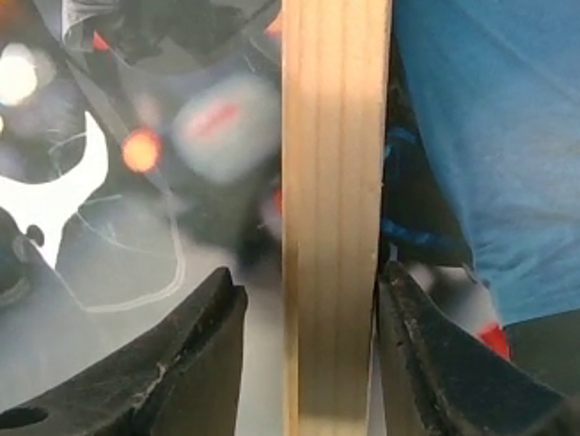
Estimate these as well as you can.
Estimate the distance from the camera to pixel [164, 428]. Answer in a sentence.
I'd estimate 7.8 centimetres.
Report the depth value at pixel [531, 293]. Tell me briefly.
15.0 centimetres.
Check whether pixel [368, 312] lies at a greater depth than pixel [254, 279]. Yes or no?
no
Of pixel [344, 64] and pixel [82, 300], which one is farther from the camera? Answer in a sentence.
Pixel [82, 300] is further away.
